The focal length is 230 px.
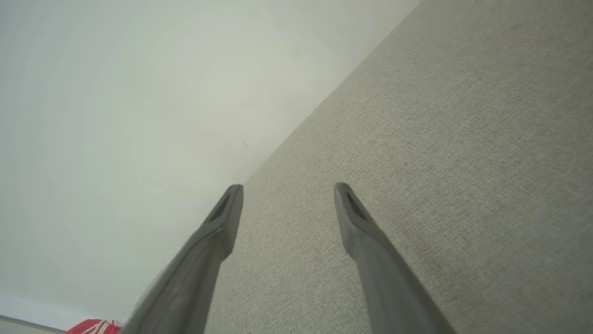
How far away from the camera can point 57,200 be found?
0.65 m

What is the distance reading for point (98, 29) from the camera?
457 mm

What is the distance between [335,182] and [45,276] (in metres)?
1.19

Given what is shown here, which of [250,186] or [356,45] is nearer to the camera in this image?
[250,186]

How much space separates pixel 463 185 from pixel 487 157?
26 millimetres

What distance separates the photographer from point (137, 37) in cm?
47.9

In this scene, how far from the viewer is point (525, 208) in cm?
12.4

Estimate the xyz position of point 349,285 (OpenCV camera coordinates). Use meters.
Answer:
(0.041, 0.091, 0.174)

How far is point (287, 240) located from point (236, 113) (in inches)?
17.65

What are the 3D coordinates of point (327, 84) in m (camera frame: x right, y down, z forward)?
(0.087, -0.220, 0.610)

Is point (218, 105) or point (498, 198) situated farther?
point (218, 105)

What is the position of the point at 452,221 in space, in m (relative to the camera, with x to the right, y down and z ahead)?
(0.104, 0.036, 0.148)

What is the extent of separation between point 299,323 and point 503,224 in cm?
16.3

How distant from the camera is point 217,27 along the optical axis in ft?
1.63

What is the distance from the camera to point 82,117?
1.781 feet

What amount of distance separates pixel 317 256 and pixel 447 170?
0.13 meters

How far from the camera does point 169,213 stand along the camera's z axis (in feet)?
2.44

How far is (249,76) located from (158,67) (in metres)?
0.21

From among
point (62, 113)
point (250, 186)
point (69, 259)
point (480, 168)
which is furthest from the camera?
point (69, 259)

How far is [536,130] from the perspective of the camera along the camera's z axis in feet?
0.46

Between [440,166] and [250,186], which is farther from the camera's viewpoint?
[250,186]

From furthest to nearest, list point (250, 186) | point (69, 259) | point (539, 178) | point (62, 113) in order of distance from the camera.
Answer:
point (69, 259)
point (62, 113)
point (250, 186)
point (539, 178)

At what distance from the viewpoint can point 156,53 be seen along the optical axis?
1.647 feet
